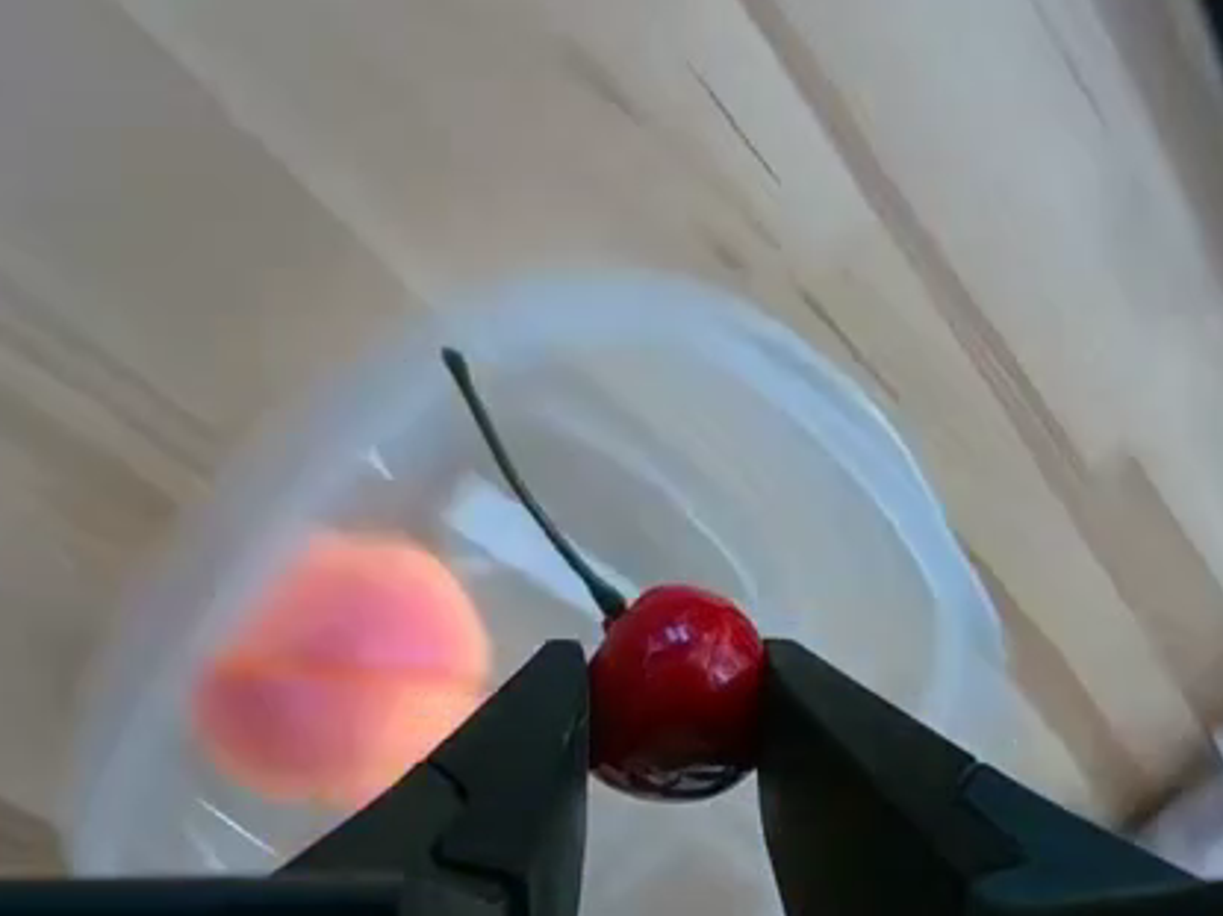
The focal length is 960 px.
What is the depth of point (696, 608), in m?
0.101
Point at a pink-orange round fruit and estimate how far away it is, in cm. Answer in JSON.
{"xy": [346, 678], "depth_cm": 21.8}
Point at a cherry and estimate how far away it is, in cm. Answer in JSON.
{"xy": [682, 649], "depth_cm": 9.8}
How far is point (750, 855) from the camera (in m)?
0.286
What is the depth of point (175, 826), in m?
0.216
